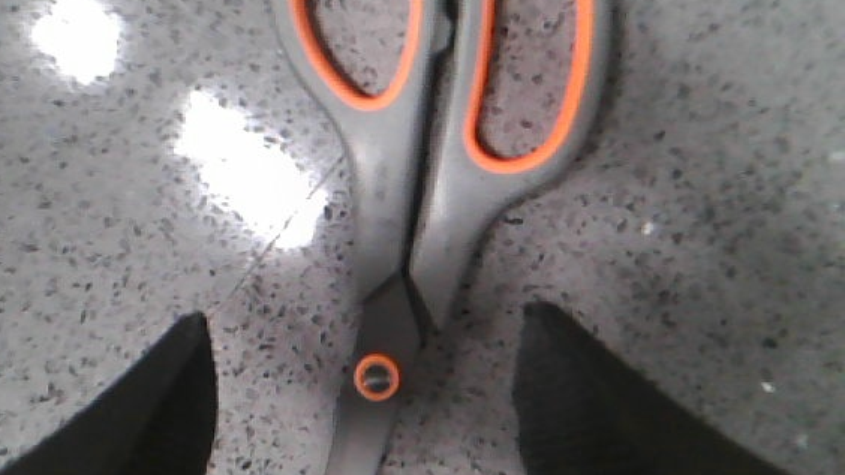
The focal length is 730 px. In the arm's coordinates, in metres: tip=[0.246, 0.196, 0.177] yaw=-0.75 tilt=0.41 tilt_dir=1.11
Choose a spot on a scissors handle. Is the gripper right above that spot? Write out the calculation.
Scissors handle: pixel (474, 182)
Spot straight below the gripper: (403, 306)
Gap right in the picture ≈ 0.018 m
Gap up in the picture ≈ 0.029 m
Picture right, in the arm's axes = (cos(yaw), sin(yaw)) = (cos(-0.75), sin(-0.75)) = (0.732, -0.682)
Picture up, in the arm's axes = (-sin(yaw), cos(yaw)) = (0.682, 0.732)
Move = gap right × picture right + gap up × picture up = 0.018 × (0.732, -0.682) + 0.029 × (0.682, 0.732) = (0.033, 0.009) m
Target = tip + move = (0.246, 0.196) + (0.033, 0.009) = (0.279, 0.205) m
Distance to move = √(0.033² + 0.009²) = 0.034 m
Lined up (within 0.02 m)? 0.034 ≥ 0.02, so no
